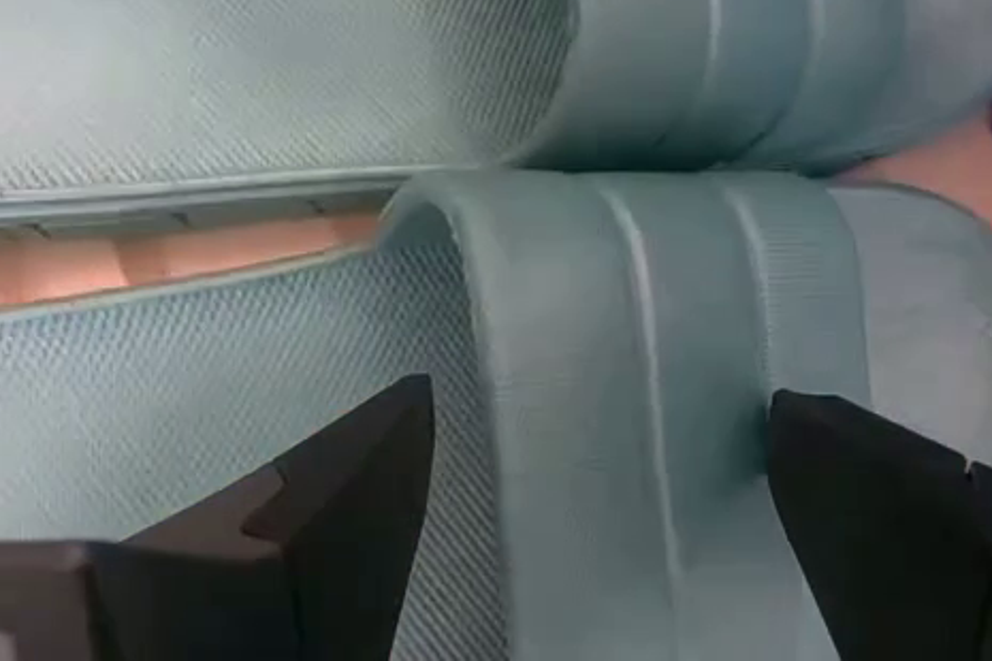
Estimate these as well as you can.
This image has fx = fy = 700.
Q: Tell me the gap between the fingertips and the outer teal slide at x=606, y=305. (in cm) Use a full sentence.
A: The straight-line distance between the gripper tips and the outer teal slide at x=606, y=305 is 1.8 centimeters.
